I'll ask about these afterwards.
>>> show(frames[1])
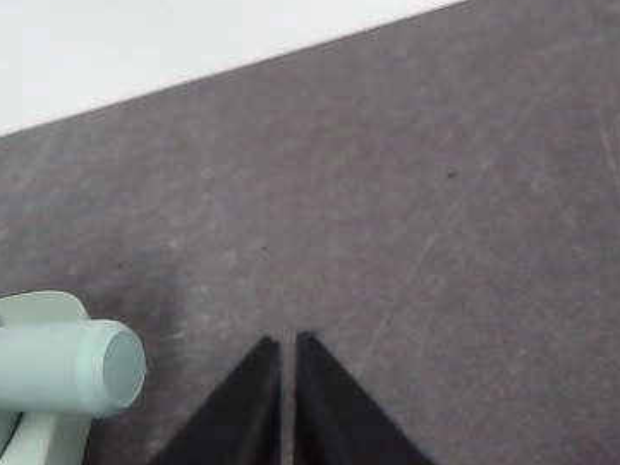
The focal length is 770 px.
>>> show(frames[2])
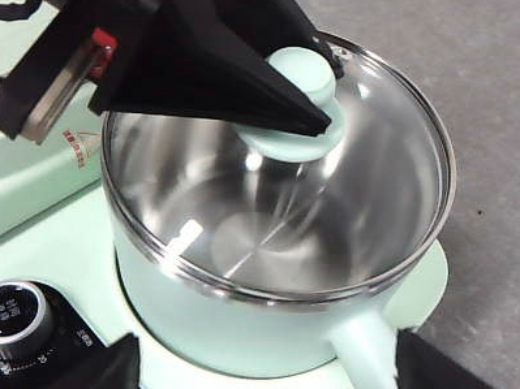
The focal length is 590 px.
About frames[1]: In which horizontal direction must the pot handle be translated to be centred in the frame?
right
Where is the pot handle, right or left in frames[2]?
right
